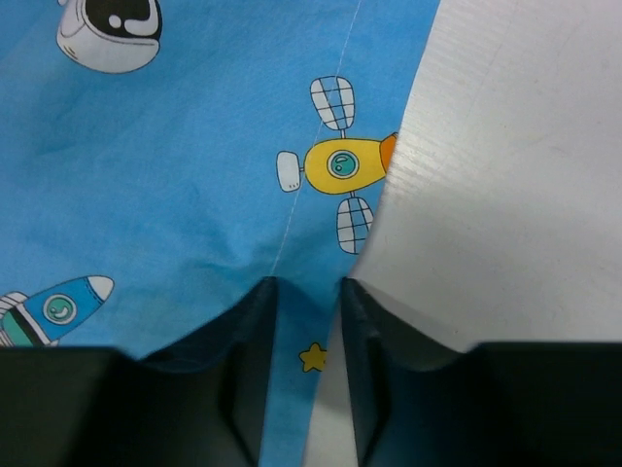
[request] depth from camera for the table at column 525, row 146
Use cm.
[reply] Close to 13.6 cm.
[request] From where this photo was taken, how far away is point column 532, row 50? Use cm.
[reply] 13.4 cm.
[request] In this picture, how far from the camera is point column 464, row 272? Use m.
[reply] The camera is 0.142 m from point column 464, row 272.
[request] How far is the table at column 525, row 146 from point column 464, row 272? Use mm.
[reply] ~50 mm
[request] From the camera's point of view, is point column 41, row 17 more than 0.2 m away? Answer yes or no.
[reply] no
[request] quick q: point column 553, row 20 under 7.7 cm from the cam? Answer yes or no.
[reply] no
